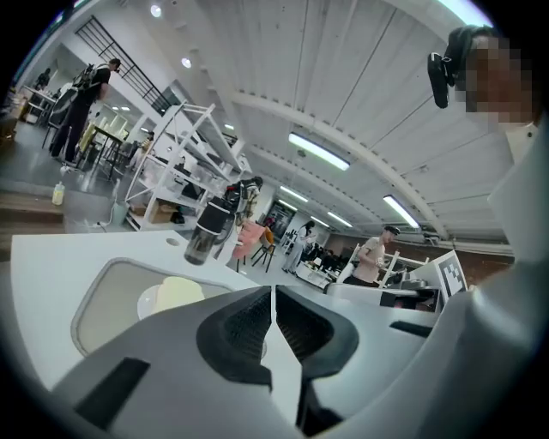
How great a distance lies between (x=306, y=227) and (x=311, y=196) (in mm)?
1599

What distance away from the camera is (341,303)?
7.2cm

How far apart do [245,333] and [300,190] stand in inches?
190.82

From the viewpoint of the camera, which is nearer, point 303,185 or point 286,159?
point 286,159

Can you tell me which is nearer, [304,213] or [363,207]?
[363,207]

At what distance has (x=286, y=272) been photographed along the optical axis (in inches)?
139.22

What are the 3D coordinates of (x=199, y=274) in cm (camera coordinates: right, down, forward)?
(-24.2, 17.7, 37.7)

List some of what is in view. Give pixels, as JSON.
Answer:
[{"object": "bread", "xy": [177, 292]}]

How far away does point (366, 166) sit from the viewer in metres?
2.172

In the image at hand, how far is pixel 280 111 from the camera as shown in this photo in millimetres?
1802

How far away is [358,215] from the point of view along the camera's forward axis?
424.2 cm

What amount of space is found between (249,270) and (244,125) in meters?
3.442

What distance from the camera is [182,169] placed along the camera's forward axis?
151.2 centimetres

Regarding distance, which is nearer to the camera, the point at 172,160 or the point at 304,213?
the point at 172,160

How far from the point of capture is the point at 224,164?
3232 mm

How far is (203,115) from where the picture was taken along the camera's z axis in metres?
1.259

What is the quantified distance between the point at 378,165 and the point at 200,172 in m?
3.145

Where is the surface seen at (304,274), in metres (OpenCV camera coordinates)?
(0.896, 1.512, 3.441)
